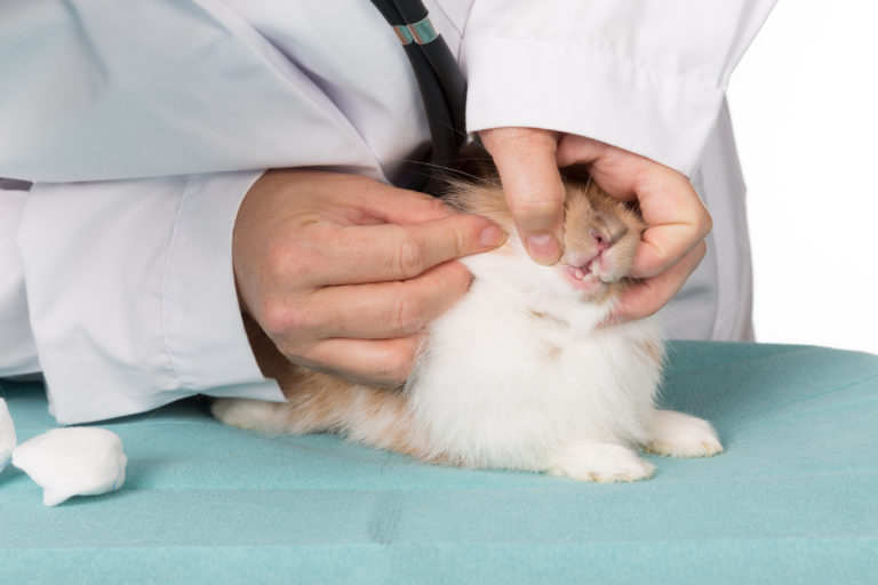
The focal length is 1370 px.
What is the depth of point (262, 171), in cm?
67.0
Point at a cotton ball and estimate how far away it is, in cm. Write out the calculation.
Pixel: (72, 463)
Edges: (13, 463), (127, 462)
Size in pixels = √((127 − 13)² + (463 − 462)²) = 114 px
Physical size ≈ 4.8 cm
Distance = focal length × physical size ÷ size in pixels = 1370 × 4.8 ÷ 114 = 57.7 cm
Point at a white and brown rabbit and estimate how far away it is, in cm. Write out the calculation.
Pixel: (511, 362)
Edges: (223, 421), (659, 331)
Size in pixels = √((659 − 223)² + (421 − 331)²) = 445 px
Physical size ≈ 20.1 cm
Distance = focal length × physical size ÷ size in pixels = 1370 × 20.1 ÷ 445 = 61.9 cm
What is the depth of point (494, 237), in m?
0.619
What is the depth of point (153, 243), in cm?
67.5
